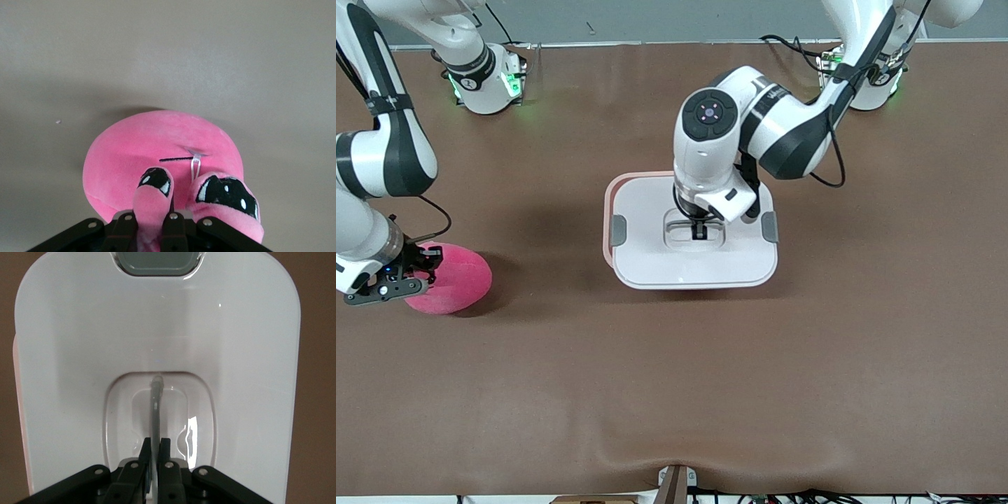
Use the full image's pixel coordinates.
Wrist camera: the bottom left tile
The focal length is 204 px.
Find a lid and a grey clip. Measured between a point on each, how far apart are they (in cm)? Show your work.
Lid: pixel (236, 357), depth ≈ 16.8 cm
Grey clip: pixel (158, 261), depth ≈ 15.3 cm
Difference in the image plane ≈ 9.5 cm
Depth difference = 16.8 - 15.3 = 1.5 cm
Total distance = √(difference in the image plane² + depth difference²) = √(9.5² + 1.5²) = 9.6 cm
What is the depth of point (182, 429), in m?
0.178
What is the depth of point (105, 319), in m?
0.162
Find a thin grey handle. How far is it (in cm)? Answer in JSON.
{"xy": [156, 402], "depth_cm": 16.5}
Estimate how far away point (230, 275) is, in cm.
15.6
